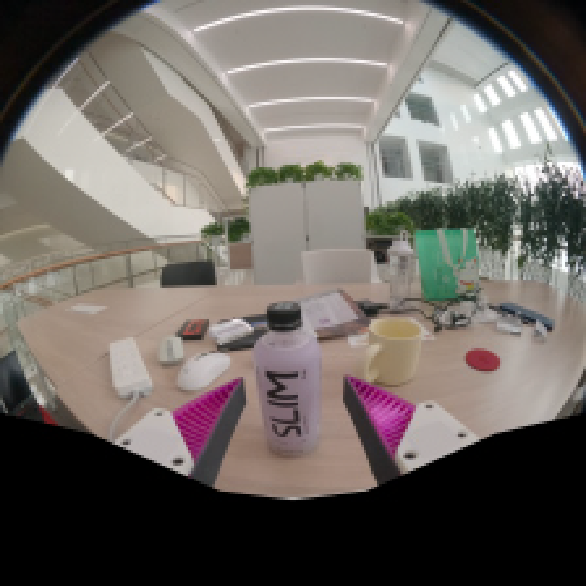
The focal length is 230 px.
Would pushing the white bottle near (289, 362) away from the green translucent jug send it rightward in this image?
No.
If a cloth were dragged sideways across the view toward the right, which would be the final one it met, the green translucent jug or the white bottle near (289, 362)?
The green translucent jug.
If the white bottle near (289, 362) and the red lid swapped places, would the white bottle near (289, 362) end up closer to the camera than it is now?
No.
If a divider were set up midway between the notebook and the red lid, which compartment would the red lid end up in, from the camera's view: left or right?
Right.
Reading the picture upward from its lower edge, which comes last, the green translucent jug or the white bottle near (289, 362)?
The green translucent jug.
Would a depth camera at this viewpoint give the green translucent jug a greater depth reading than the red lid?
Yes.
